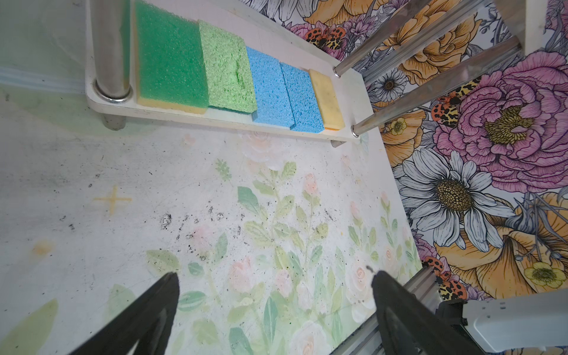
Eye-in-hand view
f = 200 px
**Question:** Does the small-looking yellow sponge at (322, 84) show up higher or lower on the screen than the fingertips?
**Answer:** higher

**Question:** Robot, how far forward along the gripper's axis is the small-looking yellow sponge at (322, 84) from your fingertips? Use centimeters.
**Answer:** 38.4

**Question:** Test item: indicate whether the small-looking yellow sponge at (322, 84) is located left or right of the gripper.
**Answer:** right

